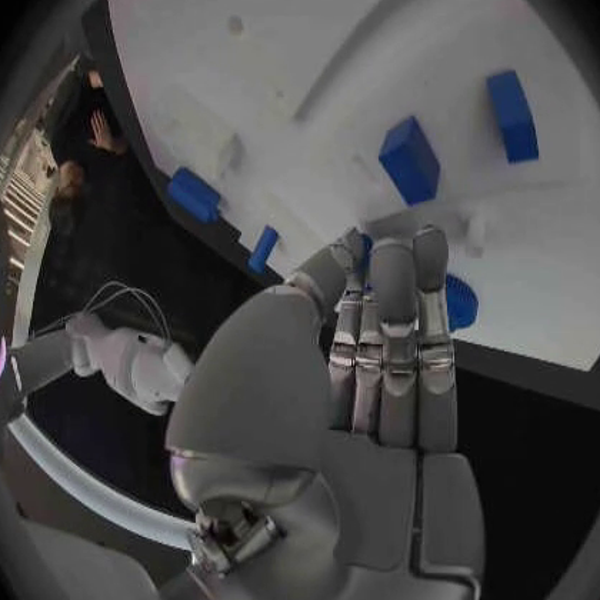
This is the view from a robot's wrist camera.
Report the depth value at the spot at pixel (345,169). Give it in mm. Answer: It's roughly 96 mm from the lens.
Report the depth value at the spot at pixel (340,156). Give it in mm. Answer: It's roughly 90 mm from the lens.
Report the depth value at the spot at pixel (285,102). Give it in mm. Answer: It's roughly 77 mm from the lens.
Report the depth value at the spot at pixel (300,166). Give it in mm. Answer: It's roughly 115 mm from the lens.
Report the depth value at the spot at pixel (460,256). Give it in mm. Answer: It's roughly 92 mm from the lens.
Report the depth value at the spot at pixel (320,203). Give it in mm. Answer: It's roughly 136 mm from the lens.
